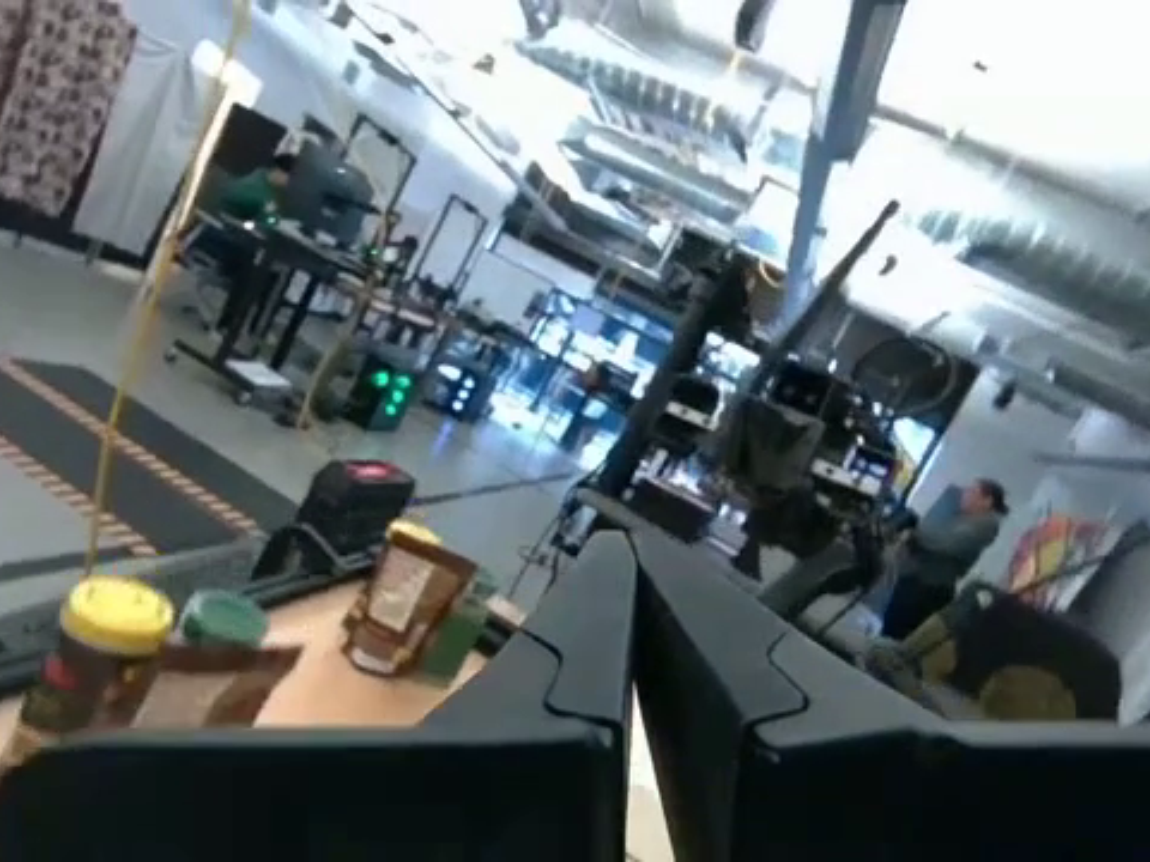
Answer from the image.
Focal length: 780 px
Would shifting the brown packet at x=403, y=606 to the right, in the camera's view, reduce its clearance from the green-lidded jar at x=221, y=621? no
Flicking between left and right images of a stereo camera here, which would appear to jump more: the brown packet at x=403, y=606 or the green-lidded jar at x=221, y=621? the green-lidded jar
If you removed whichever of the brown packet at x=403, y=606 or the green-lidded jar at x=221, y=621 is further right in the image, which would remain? the green-lidded jar
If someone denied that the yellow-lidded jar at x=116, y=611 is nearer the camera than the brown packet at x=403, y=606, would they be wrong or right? wrong
